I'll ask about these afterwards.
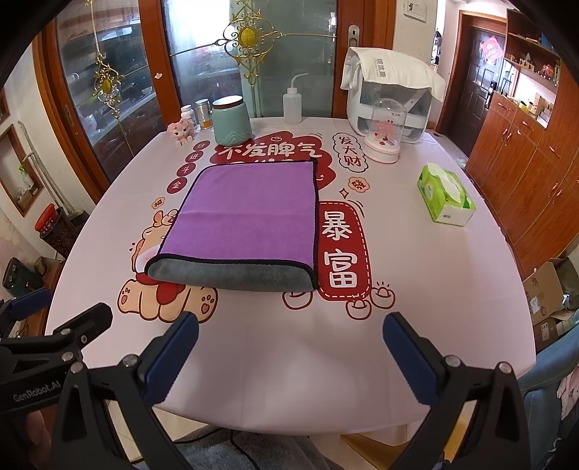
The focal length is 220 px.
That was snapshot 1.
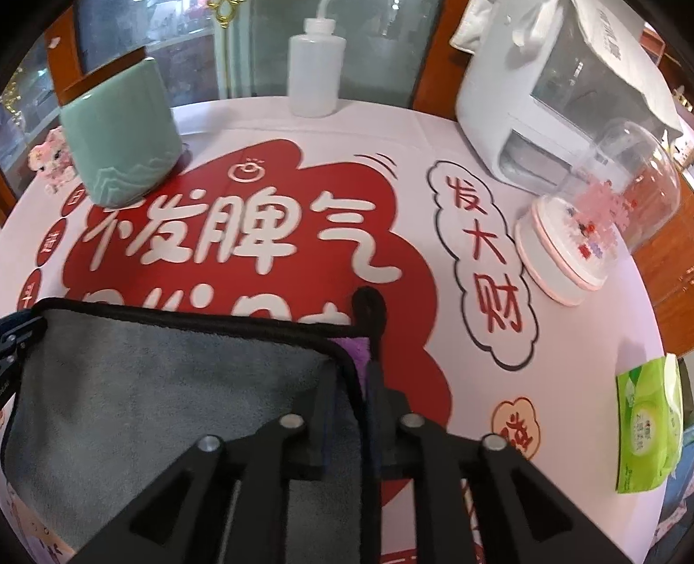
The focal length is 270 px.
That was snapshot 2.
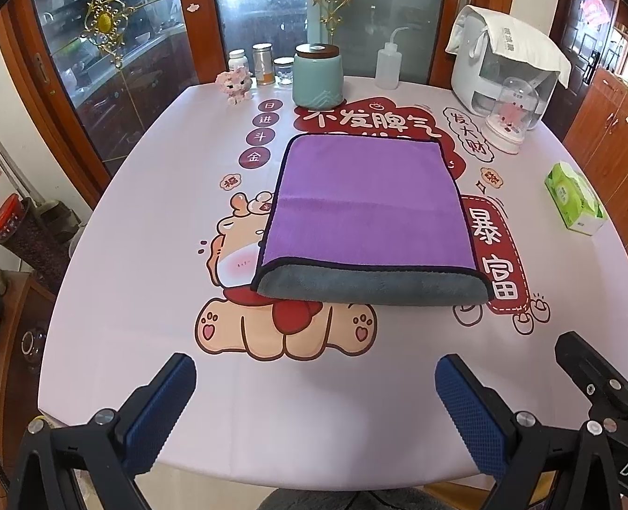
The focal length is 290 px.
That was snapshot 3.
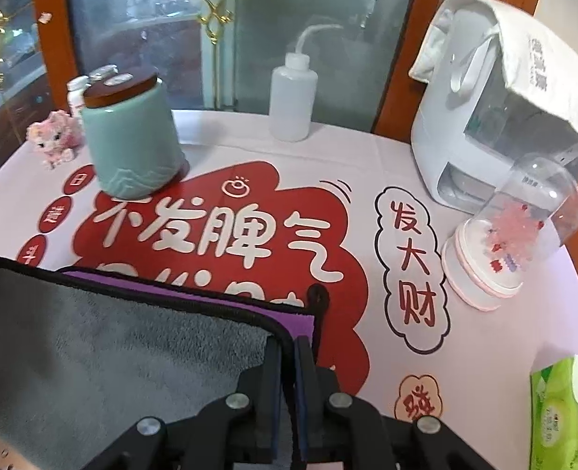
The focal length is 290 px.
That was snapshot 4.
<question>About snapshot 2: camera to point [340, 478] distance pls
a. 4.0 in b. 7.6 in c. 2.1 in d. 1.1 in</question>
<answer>a. 4.0 in</answer>
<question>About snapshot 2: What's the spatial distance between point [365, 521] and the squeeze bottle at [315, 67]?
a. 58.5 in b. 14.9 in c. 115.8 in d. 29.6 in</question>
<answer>b. 14.9 in</answer>
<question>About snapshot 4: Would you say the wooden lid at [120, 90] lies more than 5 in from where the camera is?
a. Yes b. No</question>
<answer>a. Yes</answer>
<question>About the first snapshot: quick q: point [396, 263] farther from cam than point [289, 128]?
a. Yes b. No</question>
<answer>b. No</answer>
